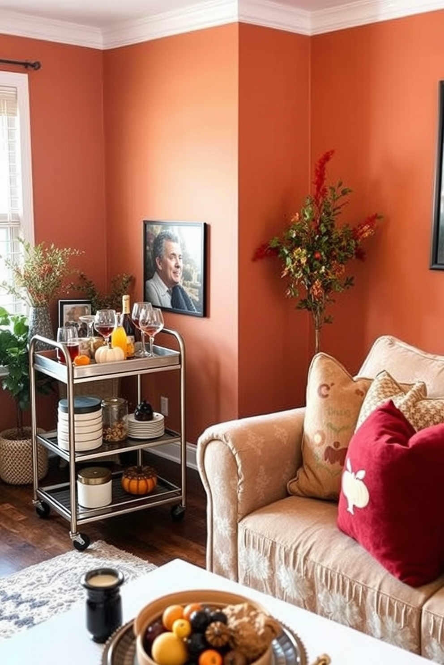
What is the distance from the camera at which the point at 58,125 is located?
4418 mm

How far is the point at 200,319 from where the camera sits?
417 cm

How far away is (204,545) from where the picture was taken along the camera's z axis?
3443 millimetres

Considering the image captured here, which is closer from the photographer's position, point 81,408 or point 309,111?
point 81,408

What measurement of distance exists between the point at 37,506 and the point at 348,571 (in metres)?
1.91

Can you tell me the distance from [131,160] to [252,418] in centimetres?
218

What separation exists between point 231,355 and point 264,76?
138 cm

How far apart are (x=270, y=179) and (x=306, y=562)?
218cm

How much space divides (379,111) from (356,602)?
7.94 ft

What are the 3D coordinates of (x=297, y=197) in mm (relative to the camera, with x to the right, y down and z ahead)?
(391, -700, 4113)

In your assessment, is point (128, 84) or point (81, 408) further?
point (128, 84)

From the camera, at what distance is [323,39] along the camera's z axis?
3.99 m

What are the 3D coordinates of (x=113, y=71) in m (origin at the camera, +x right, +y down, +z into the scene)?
(-0.61, -1.48, 4.50)

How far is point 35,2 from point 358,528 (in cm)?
297

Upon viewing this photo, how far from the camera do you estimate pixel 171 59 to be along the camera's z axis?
4.13 meters

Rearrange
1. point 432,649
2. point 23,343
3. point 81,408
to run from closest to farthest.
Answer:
point 432,649
point 81,408
point 23,343

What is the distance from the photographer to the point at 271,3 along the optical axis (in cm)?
379

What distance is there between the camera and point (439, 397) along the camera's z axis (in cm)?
261

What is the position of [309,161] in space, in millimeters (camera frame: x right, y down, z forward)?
(455, -897, 4145)

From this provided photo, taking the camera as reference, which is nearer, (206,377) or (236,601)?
(236,601)

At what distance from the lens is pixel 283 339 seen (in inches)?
165

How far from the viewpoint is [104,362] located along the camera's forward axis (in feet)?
11.3

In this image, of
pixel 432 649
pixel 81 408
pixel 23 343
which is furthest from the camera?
pixel 23 343
